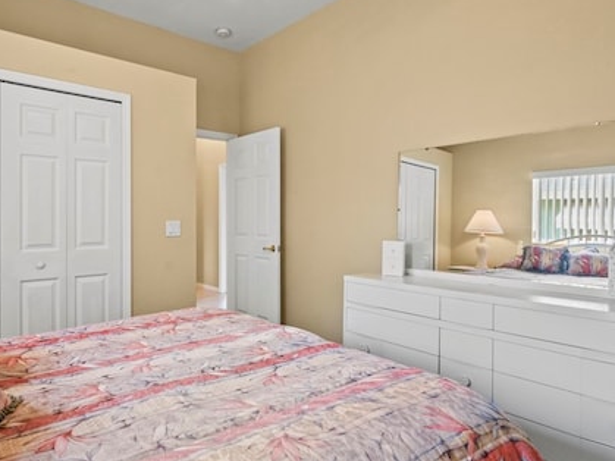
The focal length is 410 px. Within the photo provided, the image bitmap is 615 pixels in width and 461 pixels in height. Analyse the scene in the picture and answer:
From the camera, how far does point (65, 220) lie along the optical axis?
2.75 metres

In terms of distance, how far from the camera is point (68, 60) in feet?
8.90

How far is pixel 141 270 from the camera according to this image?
3179 millimetres

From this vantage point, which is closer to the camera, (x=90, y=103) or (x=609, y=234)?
(x=609, y=234)

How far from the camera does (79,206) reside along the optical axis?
282cm

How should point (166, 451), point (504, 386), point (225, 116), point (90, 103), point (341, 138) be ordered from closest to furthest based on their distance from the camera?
point (166, 451)
point (504, 386)
point (90, 103)
point (341, 138)
point (225, 116)

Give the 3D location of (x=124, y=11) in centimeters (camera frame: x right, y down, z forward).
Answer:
(-162, -194, 333)

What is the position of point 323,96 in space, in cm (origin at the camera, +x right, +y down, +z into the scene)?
(12, -119, 360)

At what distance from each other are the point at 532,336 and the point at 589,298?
1.31 ft

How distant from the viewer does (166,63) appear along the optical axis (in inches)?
147

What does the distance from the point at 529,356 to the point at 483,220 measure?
0.87m

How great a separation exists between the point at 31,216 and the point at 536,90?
10.7 ft

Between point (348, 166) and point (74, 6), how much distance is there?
105 inches

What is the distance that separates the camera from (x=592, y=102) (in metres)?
2.35

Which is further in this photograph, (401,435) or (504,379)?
(504,379)

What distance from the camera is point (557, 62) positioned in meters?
2.44

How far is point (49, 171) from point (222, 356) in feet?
6.73

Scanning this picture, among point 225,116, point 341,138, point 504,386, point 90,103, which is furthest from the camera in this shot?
point 225,116

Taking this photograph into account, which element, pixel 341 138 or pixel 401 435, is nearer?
pixel 401 435

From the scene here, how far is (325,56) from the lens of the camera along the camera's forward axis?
140 inches

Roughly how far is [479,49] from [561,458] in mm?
2257

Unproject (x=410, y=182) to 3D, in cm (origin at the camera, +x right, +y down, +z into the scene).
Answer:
(71, -35, 308)

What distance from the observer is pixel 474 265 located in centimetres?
275
